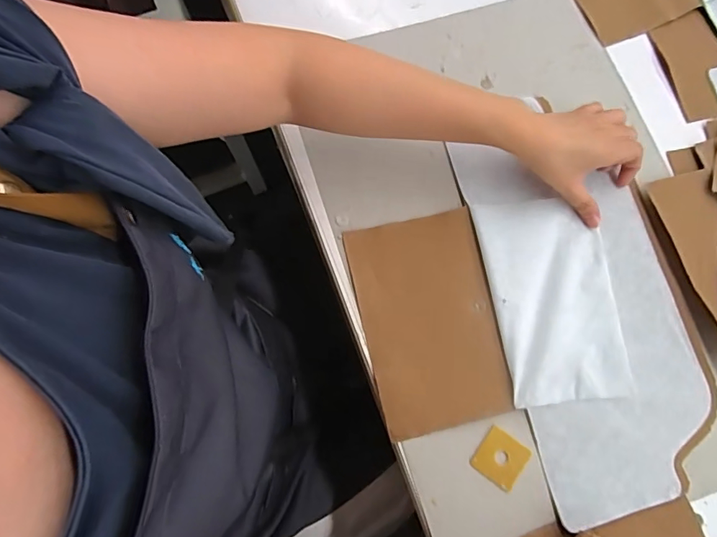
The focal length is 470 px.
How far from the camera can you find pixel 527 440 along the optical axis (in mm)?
431

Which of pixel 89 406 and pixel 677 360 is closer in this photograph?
pixel 89 406

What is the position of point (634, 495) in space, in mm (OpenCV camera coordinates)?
(246, 203, 416)

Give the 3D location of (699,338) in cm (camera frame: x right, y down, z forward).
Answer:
(33.4, 6.9, 45.5)

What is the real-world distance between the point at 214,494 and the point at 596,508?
0.33 metres

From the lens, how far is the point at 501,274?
458 mm

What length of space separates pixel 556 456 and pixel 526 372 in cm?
7.9

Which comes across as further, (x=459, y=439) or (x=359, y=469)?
(x=359, y=469)

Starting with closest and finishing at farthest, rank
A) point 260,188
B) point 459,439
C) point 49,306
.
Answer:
1. point 49,306
2. point 459,439
3. point 260,188

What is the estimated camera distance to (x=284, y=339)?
565 mm

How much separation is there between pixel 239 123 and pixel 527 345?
0.32 metres

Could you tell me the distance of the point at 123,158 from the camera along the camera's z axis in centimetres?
25.5

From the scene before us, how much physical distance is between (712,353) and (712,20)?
15.11 inches

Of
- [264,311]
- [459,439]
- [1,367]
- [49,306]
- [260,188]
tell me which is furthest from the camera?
[260,188]

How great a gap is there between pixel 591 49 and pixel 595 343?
333 mm

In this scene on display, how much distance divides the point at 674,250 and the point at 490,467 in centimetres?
28.8

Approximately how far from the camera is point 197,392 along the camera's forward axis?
29.3 cm

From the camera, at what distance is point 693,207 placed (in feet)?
1.57

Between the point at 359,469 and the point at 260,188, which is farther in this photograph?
the point at 260,188

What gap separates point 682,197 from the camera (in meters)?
0.48

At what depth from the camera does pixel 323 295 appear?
0.61 m

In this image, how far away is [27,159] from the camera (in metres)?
0.22

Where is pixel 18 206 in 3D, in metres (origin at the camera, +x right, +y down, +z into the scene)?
(-0.153, -0.028, 0.216)
